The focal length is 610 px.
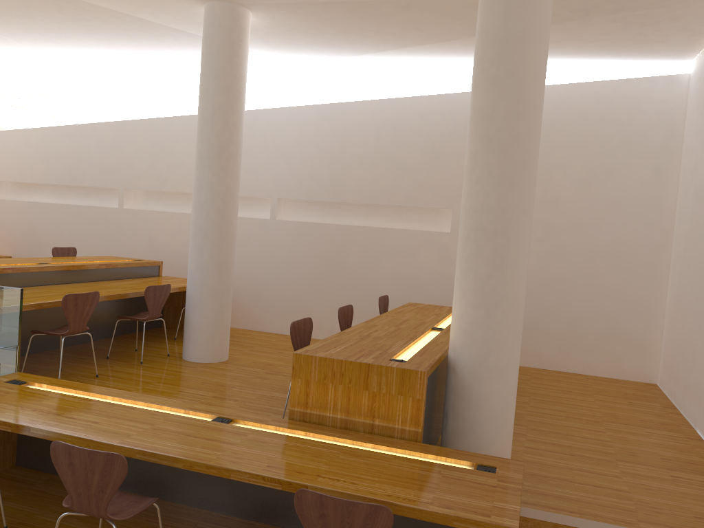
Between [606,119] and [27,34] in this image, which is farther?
[27,34]

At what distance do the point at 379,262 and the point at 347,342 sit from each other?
3258 mm

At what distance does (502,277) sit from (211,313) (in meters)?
3.03

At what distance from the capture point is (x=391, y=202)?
6966 millimetres

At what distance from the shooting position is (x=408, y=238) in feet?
22.7

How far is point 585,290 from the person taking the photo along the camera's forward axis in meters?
6.38

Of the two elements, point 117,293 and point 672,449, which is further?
point 117,293

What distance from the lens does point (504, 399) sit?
11.7 ft

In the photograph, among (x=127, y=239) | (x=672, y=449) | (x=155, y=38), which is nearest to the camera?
(x=672, y=449)

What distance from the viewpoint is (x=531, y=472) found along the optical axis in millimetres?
3520

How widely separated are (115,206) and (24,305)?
419cm

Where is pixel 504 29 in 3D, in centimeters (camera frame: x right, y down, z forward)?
(86, -133, 344)

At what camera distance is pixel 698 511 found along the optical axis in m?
3.16

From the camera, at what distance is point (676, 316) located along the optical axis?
18.6ft

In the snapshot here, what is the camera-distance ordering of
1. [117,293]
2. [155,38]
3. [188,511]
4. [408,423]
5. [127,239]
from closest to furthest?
[408,423], [188,511], [117,293], [155,38], [127,239]

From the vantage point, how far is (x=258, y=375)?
209 inches

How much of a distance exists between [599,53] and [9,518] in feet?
20.0

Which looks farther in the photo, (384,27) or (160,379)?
(384,27)

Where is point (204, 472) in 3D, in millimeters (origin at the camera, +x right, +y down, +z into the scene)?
(-657, 929, 2714)

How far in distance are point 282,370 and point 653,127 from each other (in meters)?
4.40

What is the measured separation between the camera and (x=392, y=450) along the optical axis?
3.09 metres

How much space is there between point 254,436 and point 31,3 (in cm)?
544

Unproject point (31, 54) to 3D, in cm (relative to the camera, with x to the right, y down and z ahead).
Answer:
(-414, -271, 788)
